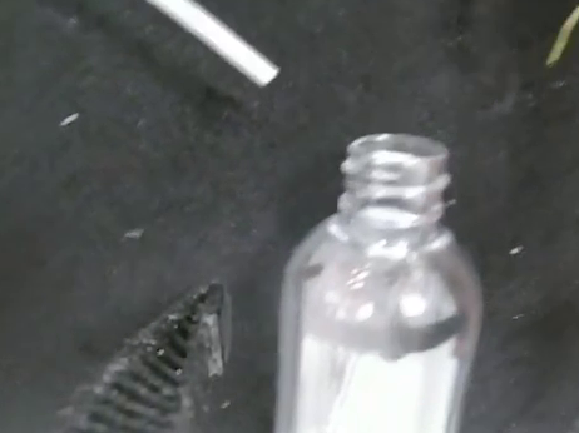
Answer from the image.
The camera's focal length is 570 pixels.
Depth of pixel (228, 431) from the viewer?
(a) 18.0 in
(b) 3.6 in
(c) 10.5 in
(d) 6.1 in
(d)
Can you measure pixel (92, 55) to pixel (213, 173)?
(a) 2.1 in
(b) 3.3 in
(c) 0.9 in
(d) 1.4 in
(d)
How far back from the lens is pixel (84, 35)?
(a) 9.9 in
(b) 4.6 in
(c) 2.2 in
(b)
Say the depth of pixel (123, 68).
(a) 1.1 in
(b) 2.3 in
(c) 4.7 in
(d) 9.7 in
(c)
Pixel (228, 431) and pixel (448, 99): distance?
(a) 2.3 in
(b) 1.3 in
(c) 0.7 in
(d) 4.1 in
(d)
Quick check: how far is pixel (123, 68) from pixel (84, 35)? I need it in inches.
0.4 in
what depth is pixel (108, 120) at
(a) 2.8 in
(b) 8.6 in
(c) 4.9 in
(c)
